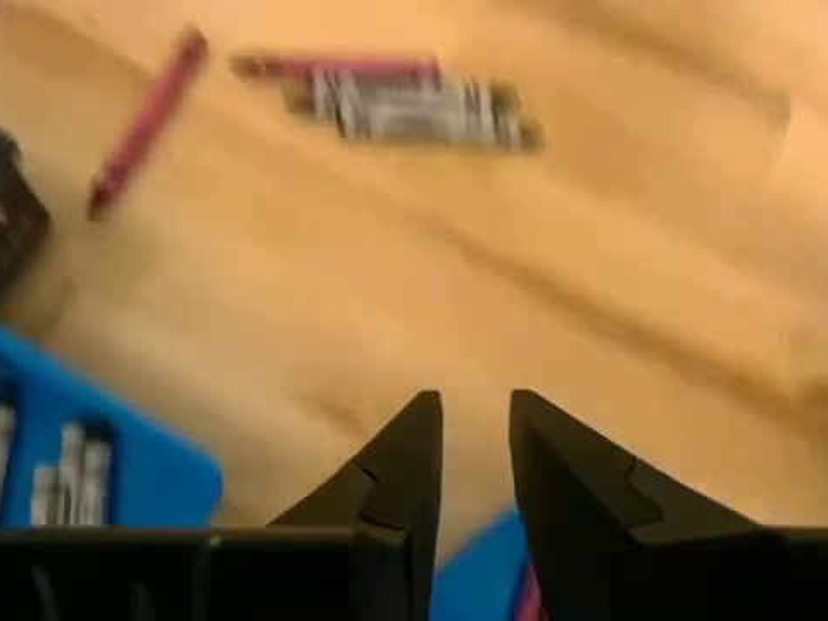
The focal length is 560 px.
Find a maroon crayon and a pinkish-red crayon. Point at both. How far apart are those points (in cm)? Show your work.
Maroon crayon: at (261, 66), depth ≈ 24.6 cm
Pinkish-red crayon: at (168, 88), depth ≈ 23.7 cm
Offset across the image ≈ 3.9 cm
Depth offset = 24.6 − 23.7 = 0.9 cm
Distance = √(offset across the image² + depth offset²) = √(3.9² + 0.9²) = 4.0 cm
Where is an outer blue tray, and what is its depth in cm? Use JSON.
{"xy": [164, 489], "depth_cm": 20.6}
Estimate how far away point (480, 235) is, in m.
0.238
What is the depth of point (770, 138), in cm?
25.8
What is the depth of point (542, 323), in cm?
23.2
